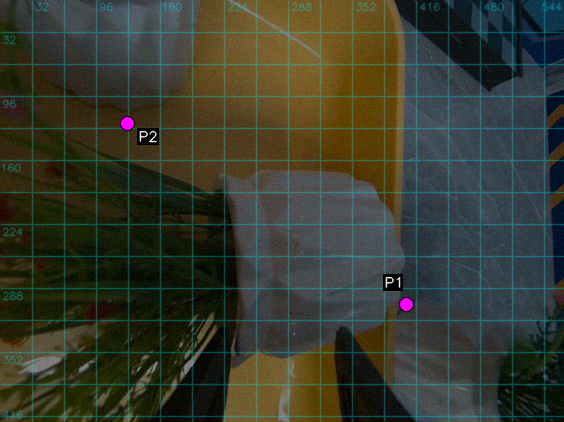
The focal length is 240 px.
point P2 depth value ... 15.2 centimeters.
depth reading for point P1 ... 24.2 centimeters.
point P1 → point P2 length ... 28.2 centimeters.
